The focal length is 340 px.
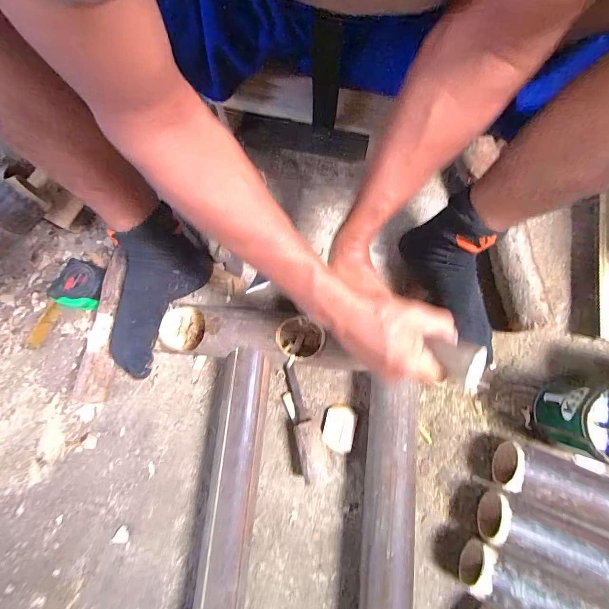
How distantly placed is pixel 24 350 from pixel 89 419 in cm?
16.0

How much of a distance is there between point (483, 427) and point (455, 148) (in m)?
0.39

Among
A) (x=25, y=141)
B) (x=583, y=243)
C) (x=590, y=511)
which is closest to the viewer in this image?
(x=25, y=141)

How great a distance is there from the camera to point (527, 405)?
1.616ft

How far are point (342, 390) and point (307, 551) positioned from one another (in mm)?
223

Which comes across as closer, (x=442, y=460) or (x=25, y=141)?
(x=25, y=141)

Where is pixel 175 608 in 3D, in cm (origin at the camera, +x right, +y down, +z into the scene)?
(-17.5, 41.1, 45.7)

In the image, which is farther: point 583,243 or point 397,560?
point 583,243

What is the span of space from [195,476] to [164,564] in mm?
116

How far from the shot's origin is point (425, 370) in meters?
0.31

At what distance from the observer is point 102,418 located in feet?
1.70

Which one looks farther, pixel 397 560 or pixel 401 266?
pixel 401 266

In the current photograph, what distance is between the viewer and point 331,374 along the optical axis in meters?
0.52

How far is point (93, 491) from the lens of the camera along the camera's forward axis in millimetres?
493

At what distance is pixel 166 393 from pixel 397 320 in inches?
15.05

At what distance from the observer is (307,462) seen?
0.45m

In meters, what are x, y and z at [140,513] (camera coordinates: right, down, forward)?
(-0.234, 0.299, 0.484)

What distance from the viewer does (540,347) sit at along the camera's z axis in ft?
1.68

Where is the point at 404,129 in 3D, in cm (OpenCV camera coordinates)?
(9.5, -16.6, 32.1)

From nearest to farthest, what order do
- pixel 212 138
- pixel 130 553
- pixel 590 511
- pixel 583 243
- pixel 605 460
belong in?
pixel 212 138 → pixel 605 460 → pixel 590 511 → pixel 130 553 → pixel 583 243

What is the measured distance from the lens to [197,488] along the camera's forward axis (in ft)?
1.61

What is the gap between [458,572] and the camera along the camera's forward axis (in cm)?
43.5

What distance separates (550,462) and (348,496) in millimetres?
264
